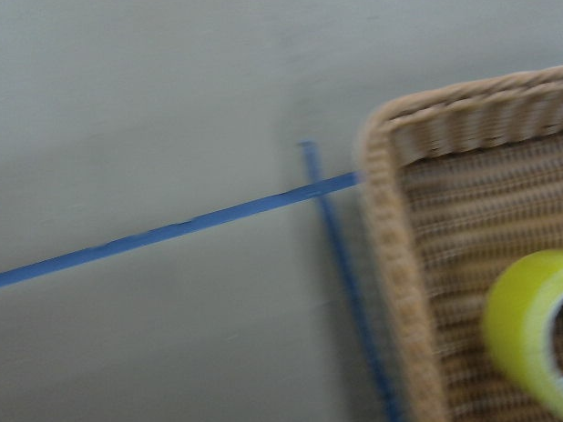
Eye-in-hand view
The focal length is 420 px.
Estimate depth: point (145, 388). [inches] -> Looks like 11.6 inches.
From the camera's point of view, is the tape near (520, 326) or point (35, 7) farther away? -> Point (35, 7) is further.
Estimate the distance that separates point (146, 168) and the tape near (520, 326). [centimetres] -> Around 26.5 centimetres, point to point.
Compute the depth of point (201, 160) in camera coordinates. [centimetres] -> The camera is 29.9 centimetres from point (201, 160).
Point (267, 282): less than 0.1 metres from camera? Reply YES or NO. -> NO.
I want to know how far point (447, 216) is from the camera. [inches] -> The depth is 11.5 inches.
